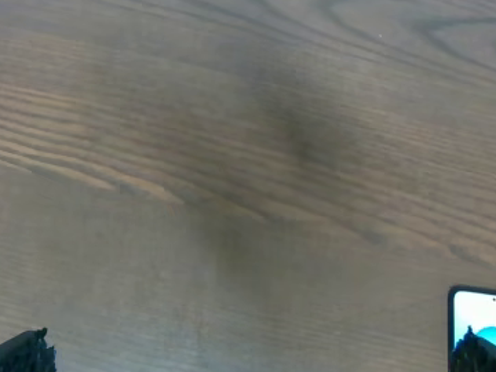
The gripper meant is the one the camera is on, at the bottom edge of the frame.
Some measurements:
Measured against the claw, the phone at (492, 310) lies right.
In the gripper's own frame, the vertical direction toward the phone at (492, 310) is down.
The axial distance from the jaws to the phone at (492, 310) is 22.9 cm.
